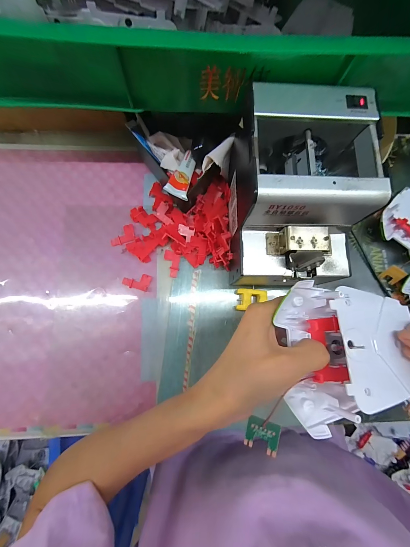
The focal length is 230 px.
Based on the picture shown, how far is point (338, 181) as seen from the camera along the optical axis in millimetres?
200

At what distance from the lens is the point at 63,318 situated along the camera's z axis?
30.6 centimetres

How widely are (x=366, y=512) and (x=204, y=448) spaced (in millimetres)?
178

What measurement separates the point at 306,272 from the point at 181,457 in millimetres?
275

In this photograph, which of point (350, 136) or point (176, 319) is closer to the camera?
point (350, 136)

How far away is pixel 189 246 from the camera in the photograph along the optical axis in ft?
1.027

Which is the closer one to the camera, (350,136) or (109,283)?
(350,136)

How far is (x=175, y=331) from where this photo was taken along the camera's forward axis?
31.1 centimetres

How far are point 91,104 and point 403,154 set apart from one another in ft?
1.558

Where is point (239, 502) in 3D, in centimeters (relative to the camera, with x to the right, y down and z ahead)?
(3.1, 20.5, 20.3)

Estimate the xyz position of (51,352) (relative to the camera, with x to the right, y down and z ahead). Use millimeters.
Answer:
(-203, 104, 300)

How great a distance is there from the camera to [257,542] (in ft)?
0.575

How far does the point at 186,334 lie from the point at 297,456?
7.51 inches

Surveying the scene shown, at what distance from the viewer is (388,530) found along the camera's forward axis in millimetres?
187

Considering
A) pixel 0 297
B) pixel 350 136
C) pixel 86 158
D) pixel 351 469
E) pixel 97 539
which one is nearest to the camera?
pixel 97 539

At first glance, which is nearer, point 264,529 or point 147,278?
point 264,529

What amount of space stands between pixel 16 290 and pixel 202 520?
13.13 inches

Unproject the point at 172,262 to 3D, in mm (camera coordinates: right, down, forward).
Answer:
(-46, -16, 323)

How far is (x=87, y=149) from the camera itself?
0.346 metres

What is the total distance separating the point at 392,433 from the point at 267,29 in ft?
2.701

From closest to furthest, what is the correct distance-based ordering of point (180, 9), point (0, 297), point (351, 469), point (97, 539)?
point (97, 539)
point (180, 9)
point (351, 469)
point (0, 297)

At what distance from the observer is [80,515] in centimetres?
17.3

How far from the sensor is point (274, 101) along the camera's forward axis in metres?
0.211
